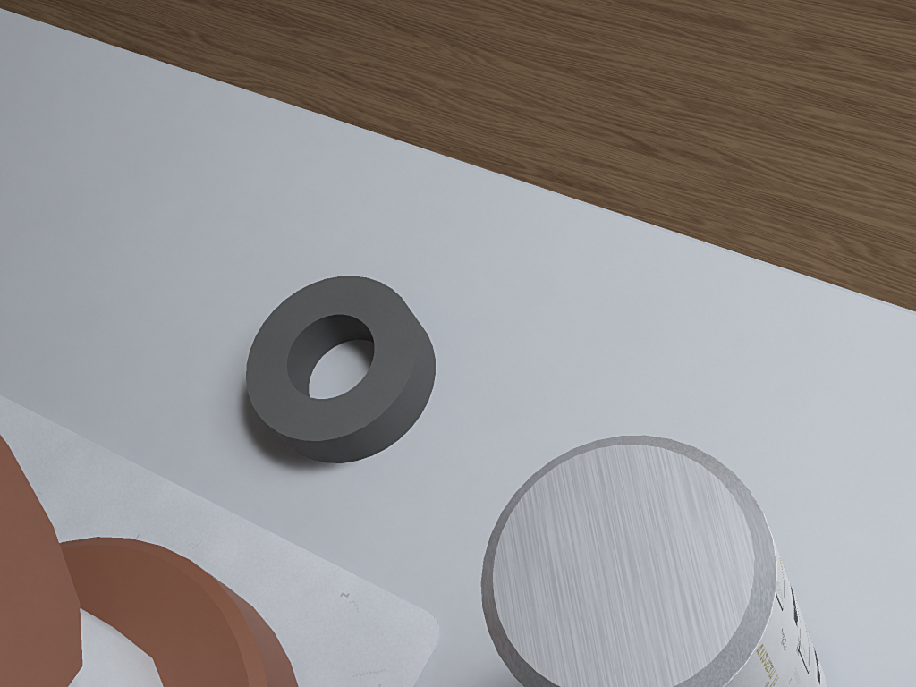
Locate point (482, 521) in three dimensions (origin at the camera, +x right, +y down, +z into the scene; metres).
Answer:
(0.008, 0.057, 0.470)

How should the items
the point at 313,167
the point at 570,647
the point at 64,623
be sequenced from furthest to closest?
the point at 313,167 → the point at 64,623 → the point at 570,647

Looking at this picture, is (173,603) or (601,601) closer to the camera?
(601,601)

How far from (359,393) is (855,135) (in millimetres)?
846

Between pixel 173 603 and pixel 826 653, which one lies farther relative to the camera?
pixel 173 603

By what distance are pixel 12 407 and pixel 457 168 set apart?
19.0 centimetres

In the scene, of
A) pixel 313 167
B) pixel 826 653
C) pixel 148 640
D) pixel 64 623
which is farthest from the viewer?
pixel 313 167

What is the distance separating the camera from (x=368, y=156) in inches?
21.88

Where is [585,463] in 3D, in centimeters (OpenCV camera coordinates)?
(2.9, 2.7, 33.3)

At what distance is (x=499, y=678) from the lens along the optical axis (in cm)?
44.4

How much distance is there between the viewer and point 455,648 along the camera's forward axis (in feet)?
1.486

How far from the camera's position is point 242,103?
589 mm

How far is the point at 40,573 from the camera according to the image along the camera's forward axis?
1.147ft

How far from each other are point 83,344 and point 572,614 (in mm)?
298

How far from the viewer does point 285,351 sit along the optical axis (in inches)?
19.76

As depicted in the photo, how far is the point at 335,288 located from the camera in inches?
19.98

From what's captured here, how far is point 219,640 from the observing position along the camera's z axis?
439 millimetres

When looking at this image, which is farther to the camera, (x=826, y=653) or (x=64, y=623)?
(x=826, y=653)

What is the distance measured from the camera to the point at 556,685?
1.020ft

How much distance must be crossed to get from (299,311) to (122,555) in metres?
0.103

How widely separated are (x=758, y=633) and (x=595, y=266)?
21.5 centimetres

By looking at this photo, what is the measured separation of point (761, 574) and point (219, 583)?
7.93 inches

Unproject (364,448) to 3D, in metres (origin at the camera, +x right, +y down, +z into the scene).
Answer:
(-0.031, 0.035, 0.489)
